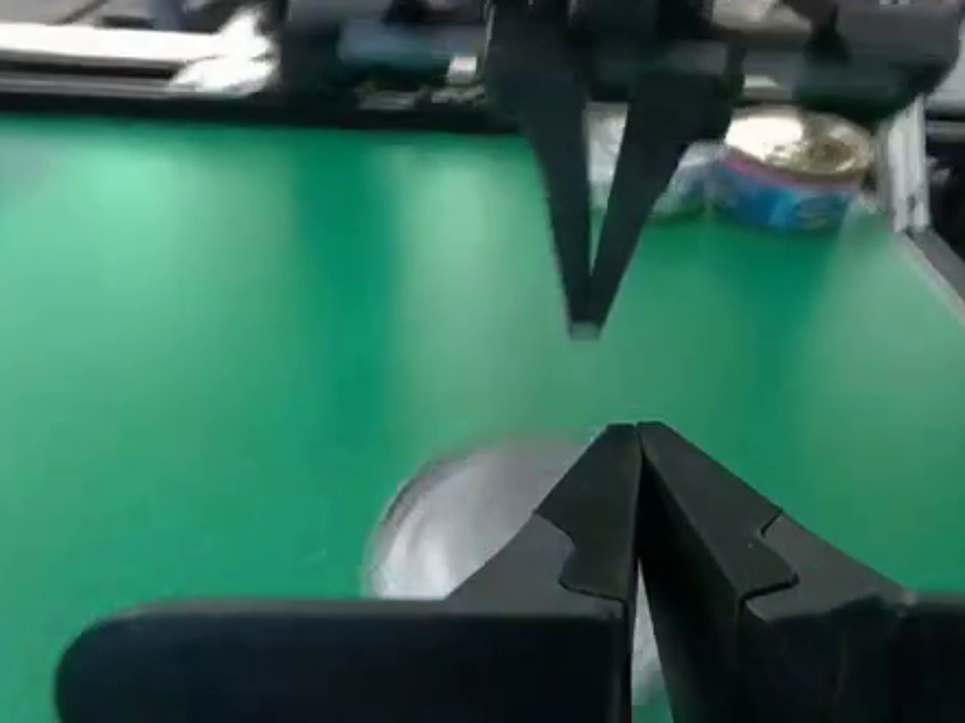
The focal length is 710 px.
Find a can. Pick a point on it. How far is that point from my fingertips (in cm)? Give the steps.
Where the fingertips would meet: pixel (643, 459), depth ≈ 11.0 cm
Can: pixel (799, 154), depth ≈ 40.6 cm
Ahead = object depth - fingertip depth = 40.6 - 11.0 = 29.6 cm
Right of the fingertips ≈ 11.7 cm
Down from the fingertips ≈ -12.3 cm
Straight-line distance = √(ahead² + right² + down²) = √(29.6² + 11.7² + (-12.3)²) = 34.1 cm
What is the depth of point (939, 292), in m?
0.380
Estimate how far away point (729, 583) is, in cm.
6.1
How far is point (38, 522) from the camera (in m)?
0.220
